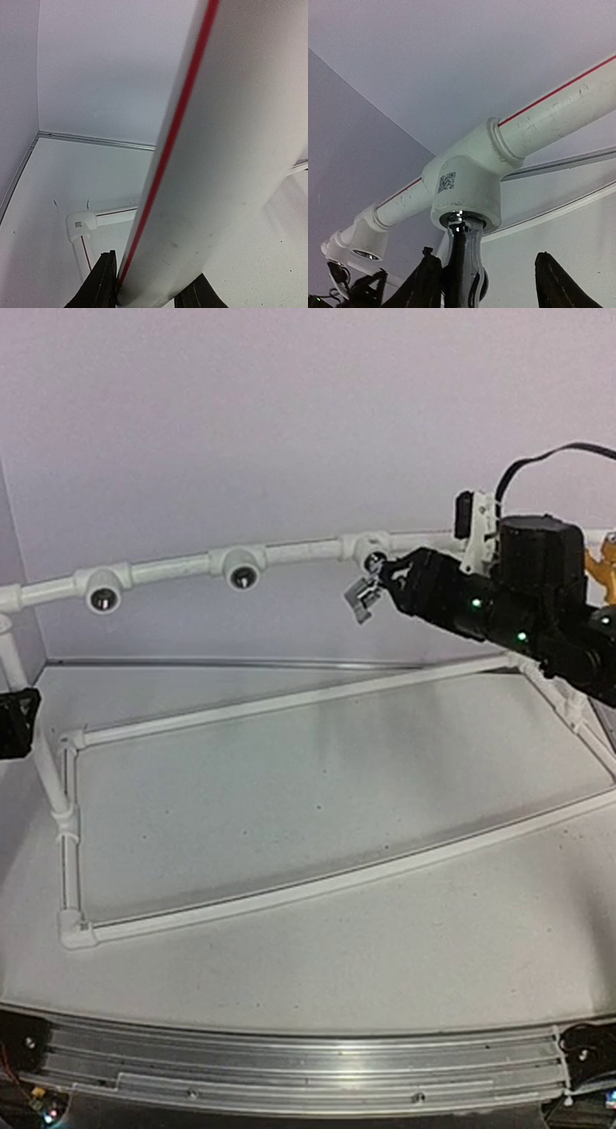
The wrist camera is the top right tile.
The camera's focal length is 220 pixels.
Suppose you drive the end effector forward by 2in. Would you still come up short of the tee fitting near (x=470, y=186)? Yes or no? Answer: No
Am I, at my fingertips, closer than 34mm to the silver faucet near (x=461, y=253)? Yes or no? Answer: Yes
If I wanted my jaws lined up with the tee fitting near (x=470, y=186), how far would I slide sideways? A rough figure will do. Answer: 1cm left, roughly.
